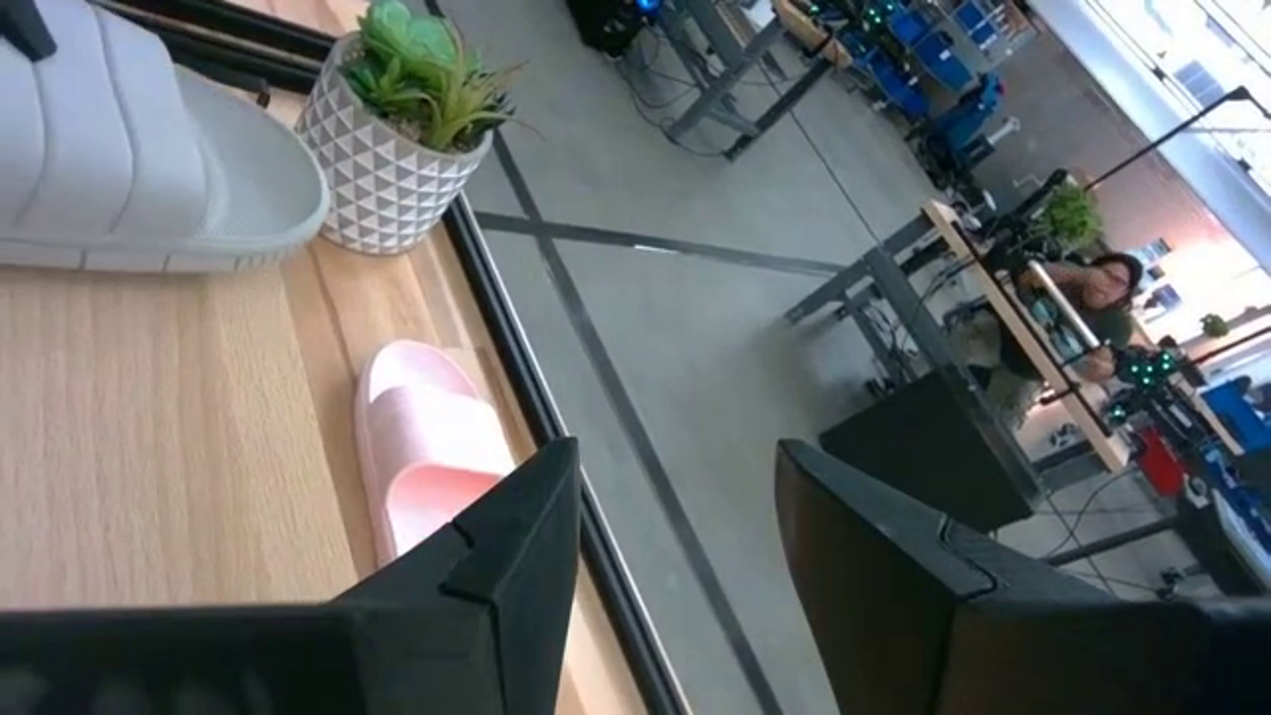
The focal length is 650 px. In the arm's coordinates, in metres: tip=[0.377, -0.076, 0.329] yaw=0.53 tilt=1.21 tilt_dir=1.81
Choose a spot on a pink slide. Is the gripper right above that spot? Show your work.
Pink slide: at (433, 453)
Where the gripper would land: (320, 707)
Offset right in the picture ≈ 0.044 m
Offset up in the picture ≈ 0.169 m
Picture right, in the arm's axes = (cos(yaw), sin(yaw)) = (cos(0.53), sin(0.53)) = (0.863, 0.506)
Picture up, in the arm's axes = (-sin(yaw), cos(yaw)) = (-0.506, 0.863)
Move = offset right × picture right + offset up × picture up = 0.044 × (0.863, 0.506) + 0.169 × (-0.506, 0.863) = (-0.048, 0.168) m
Target = tip + move = (0.377, -0.076) + (-0.048, 0.168) = (0.329, 0.092) m
Distance to move = √((-0.048)² + 0.168²) = 0.175 m
Lined up (within 0.02 m)? 0.175 ≥ 0.02, so no
